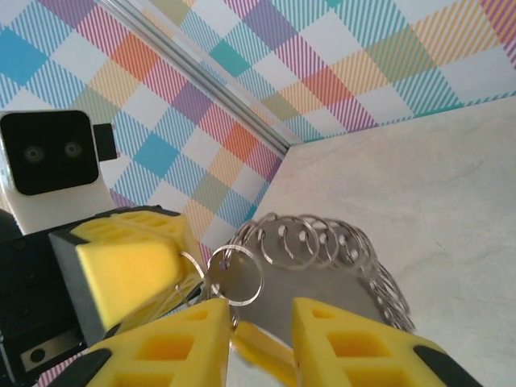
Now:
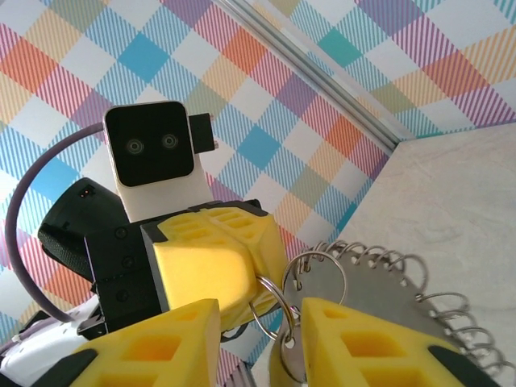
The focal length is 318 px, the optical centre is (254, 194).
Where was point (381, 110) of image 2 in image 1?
[272, 118]
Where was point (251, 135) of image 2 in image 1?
[147, 142]
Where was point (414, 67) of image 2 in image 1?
[295, 79]
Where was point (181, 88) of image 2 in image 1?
[65, 92]
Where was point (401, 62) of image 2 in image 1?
[284, 74]
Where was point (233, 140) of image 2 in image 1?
[128, 148]
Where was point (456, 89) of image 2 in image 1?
[330, 99]
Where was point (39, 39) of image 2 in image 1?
out of view
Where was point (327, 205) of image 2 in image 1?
[229, 209]
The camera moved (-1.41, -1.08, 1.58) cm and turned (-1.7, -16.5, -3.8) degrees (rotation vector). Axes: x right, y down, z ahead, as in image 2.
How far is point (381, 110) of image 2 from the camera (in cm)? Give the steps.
In image 1: (272, 118)
Lens distortion: small
Corrected for the turn = (272, 118) rotated by (1.7, 16.5, 3.8) degrees = (374, 107)
Shift in x = 374 - 381 = -7 px, too small to triangulate
Estimated depth ≈ 82.2 cm
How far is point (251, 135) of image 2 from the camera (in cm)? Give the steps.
In image 1: (147, 142)
Lens distortion: small
Corrected for the turn = (147, 142) rotated by (1.7, 16.5, 3.8) degrees = (246, 131)
Shift in x = 246 - 251 = -5 px, too small to triangulate
Estimated depth ≈ 81.6 cm
